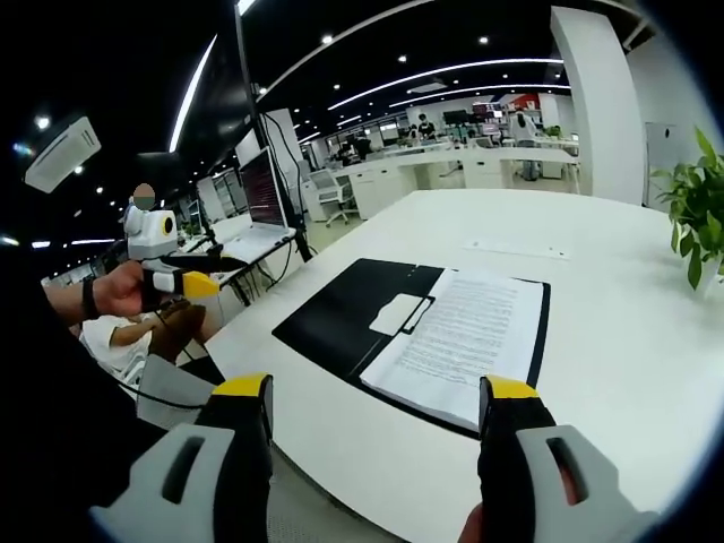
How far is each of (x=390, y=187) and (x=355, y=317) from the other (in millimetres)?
2484

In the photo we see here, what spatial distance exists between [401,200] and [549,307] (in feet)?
2.973

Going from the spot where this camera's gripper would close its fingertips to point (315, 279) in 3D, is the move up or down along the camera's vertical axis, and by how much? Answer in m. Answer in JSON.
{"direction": "up", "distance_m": 0.054}

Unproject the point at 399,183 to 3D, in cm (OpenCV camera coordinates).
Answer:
(33.2, -106.7, 258.4)

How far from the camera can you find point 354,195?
3.018 m

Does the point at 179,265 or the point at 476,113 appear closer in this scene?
the point at 179,265

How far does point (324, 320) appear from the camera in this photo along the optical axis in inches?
18.68

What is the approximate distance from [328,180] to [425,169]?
54.60 inches

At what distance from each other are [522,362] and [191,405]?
0.473 metres

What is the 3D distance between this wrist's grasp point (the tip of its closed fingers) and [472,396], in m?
0.183

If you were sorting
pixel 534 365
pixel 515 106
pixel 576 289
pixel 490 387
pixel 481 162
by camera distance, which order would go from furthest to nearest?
1. pixel 515 106
2. pixel 481 162
3. pixel 576 289
4. pixel 534 365
5. pixel 490 387

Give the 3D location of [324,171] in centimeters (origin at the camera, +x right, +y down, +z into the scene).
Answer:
(-66.7, -151.0, 314.3)

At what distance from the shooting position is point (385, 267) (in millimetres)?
594

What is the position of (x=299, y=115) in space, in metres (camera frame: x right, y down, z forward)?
(-1.656, -3.729, 4.453)

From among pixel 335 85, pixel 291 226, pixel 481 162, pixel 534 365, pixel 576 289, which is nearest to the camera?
pixel 534 365

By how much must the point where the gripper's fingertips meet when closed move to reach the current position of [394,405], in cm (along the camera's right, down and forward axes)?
(2.6, 10.6, 15.5)

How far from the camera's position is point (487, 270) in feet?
1.522

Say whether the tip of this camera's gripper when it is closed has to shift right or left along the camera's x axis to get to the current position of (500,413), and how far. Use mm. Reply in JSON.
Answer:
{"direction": "right", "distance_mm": 55}

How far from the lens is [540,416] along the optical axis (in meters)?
0.072

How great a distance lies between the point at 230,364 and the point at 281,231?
0.390 meters

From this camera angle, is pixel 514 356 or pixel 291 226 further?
pixel 291 226

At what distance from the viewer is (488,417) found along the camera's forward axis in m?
0.093

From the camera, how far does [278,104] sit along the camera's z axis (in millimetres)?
3743

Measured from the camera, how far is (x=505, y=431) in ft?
0.239

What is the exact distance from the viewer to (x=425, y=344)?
341 mm

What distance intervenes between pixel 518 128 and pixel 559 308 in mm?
4456
